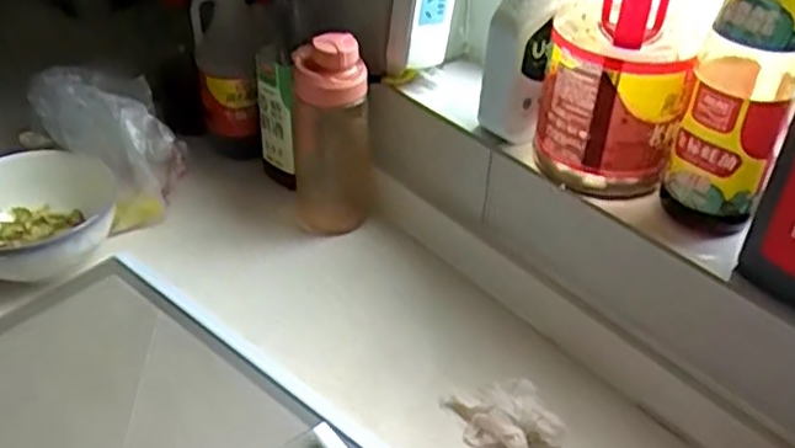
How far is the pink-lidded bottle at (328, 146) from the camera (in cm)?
74.2
